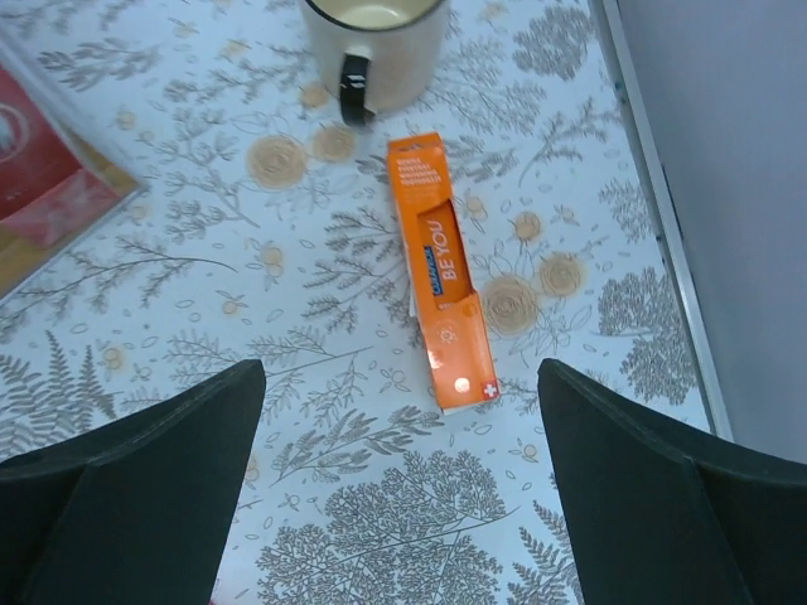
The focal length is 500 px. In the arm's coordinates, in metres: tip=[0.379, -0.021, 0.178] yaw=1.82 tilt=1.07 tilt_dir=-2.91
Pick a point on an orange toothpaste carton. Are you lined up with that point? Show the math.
Orange toothpaste carton: pixel (447, 299)
Going straight down, the gripper lands at: (393, 390)
Error right in the picture ≈ 0.031 m
Error up in the picture ≈ 0.053 m
Picture right, in the arm's axes = (cos(yaw), sin(yaw)) = (cos(1.82), sin(1.82)) = (-0.247, 0.969)
Picture up, in the arm's axes = (-sin(yaw), cos(yaw)) = (-0.969, -0.247)
Move = error right × picture right + error up × picture up = 0.031 × (-0.247, 0.969) + 0.053 × (-0.969, -0.247) = (-0.059, 0.017) m
Goal = tip + move = (0.379, -0.021) + (-0.059, 0.017) = (0.320, -0.004) m
Length of the move = √((-0.059)² + 0.017²) = 0.061 m
Lined up (within 0.02 m)? 0.061 ≥ 0.02, so no
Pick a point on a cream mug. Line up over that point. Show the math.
Cream mug: pixel (373, 47)
Going straight down, the gripper lands at: (393, 390)
Error right in the picture ≈ -0.012 m
Error up in the picture ≈ 0.179 m
Picture right, in the arm's axes = (cos(yaw), sin(yaw)) = (cos(1.82), sin(1.82)) = (-0.247, 0.969)
Picture up, in the arm's axes = (-sin(yaw), cos(yaw)) = (-0.969, -0.247)
Move = error right × picture right + error up × picture up = -0.012 × (-0.247, 0.969) + 0.179 × (-0.969, -0.247) = (-0.170, -0.056) m
Goal = tip + move = (0.379, -0.021) + (-0.170, -0.056) = (0.209, -0.077) m
Length of the move = √((-0.170)² + (-0.056)²) = 0.179 m
Already lined up (within 0.02 m)? 0.179 ≥ 0.02, so no
